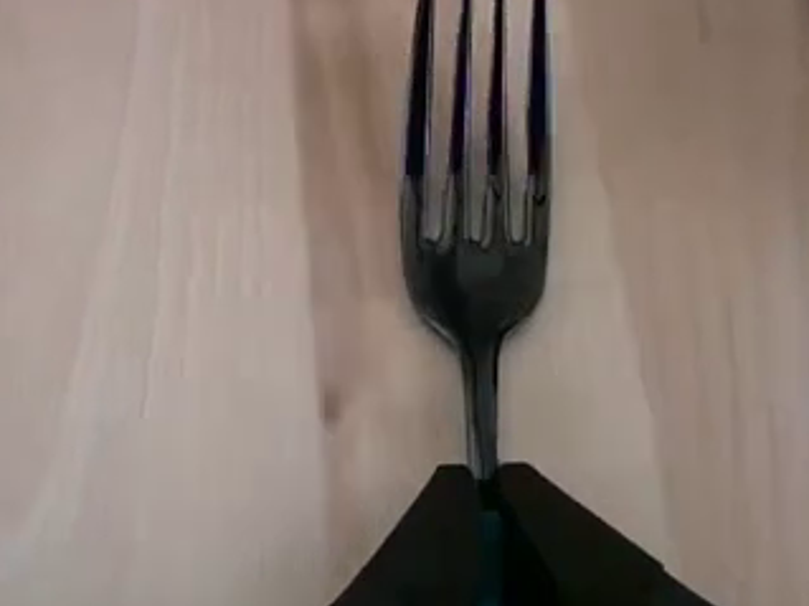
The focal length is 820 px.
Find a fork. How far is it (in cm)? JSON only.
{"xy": [472, 254], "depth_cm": 11.9}
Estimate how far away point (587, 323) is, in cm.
12.2
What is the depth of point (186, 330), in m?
0.12
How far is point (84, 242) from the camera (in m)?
0.12
